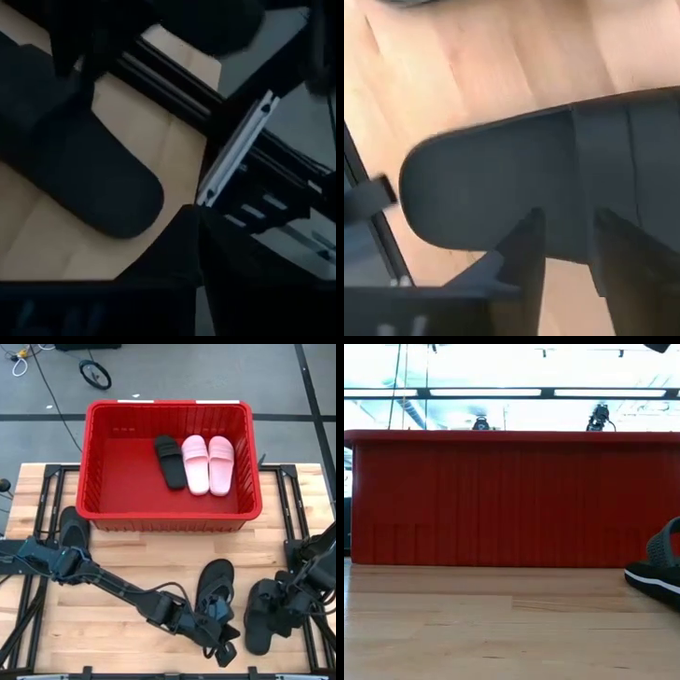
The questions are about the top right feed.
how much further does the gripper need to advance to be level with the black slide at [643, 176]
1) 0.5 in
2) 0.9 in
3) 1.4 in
3)
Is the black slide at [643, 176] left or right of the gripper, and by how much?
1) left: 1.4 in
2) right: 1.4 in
2)
